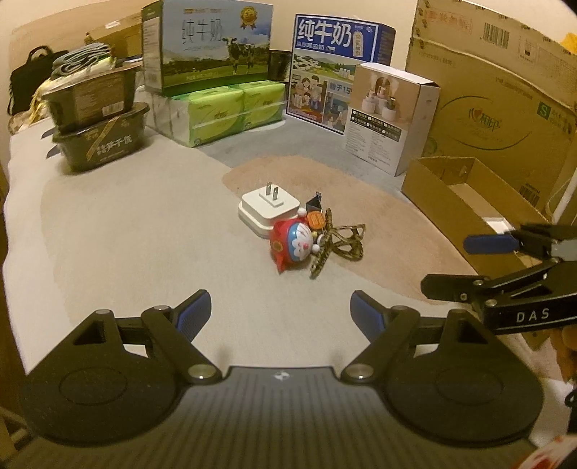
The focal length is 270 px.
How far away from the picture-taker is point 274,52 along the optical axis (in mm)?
583

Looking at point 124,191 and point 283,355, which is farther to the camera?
point 124,191

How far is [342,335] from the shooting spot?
0.223m

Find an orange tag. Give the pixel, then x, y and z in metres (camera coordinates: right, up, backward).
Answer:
(316, 220), at (0.037, 0.009, -0.291)

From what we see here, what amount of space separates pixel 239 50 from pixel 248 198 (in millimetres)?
391

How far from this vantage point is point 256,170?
16.77 inches

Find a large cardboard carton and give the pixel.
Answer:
(498, 97)

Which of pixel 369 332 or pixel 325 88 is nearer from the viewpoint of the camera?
pixel 369 332

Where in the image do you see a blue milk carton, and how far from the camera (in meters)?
(335, 69), 0.514 meters

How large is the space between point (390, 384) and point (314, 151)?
487 millimetres

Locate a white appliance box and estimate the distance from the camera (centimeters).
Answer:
(390, 115), 41.4 centimeters

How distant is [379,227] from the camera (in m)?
0.345

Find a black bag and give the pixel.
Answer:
(25, 79)

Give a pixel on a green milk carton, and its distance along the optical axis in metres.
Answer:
(209, 43), 0.427 metres

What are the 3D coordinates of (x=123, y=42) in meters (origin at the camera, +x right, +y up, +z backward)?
(-0.723, 0.848, -0.848)

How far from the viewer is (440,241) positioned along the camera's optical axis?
0.332 m

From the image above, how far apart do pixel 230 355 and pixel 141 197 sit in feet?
0.861

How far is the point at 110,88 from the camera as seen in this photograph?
0.353 metres

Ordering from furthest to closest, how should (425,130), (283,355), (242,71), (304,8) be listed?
(304,8), (242,71), (425,130), (283,355)

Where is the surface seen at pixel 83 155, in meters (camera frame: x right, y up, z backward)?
(-0.359, 0.132, -0.378)

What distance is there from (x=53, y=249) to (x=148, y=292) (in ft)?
0.558

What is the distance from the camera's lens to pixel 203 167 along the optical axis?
0.421 meters

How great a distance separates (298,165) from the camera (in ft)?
1.484
